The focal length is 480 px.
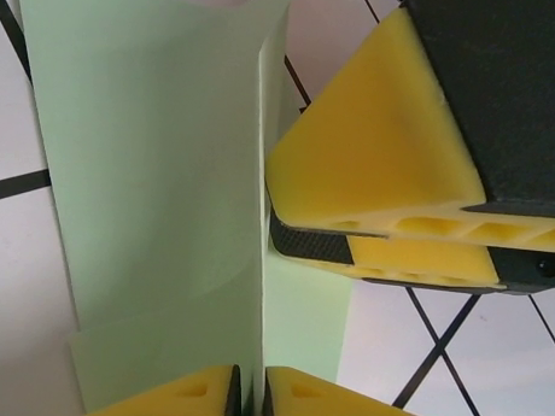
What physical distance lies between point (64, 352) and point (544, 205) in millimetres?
87

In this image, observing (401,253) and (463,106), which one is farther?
(401,253)

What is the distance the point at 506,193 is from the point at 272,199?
1.73 inches

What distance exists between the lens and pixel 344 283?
156mm

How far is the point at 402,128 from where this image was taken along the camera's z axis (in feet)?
0.255

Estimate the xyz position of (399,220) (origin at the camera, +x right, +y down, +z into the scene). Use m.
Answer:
(0.021, 0.002, 0.085)

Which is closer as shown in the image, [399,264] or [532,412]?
[399,264]

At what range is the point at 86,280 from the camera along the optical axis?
99mm

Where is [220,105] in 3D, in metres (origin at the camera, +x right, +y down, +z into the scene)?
(-0.018, -0.032, 0.148)

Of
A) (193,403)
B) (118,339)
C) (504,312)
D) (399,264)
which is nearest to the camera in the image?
(193,403)

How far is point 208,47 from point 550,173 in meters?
0.115

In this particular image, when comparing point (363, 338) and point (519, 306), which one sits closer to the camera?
point (363, 338)

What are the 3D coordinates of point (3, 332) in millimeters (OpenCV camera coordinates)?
(-51, 23, 84)

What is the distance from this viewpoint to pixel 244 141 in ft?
0.486

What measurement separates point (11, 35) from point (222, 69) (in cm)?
6.5

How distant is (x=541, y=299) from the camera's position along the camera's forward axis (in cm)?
26.5

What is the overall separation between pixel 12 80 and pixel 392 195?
0.286 ft

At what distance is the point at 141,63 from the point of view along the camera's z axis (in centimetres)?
13.3

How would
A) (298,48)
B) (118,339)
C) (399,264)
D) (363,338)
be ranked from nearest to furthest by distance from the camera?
(118,339)
(399,264)
(363,338)
(298,48)

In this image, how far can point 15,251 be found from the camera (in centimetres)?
9.1

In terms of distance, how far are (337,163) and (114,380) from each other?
6.2cm

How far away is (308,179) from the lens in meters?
0.092

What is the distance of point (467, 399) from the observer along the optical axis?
0.590 ft
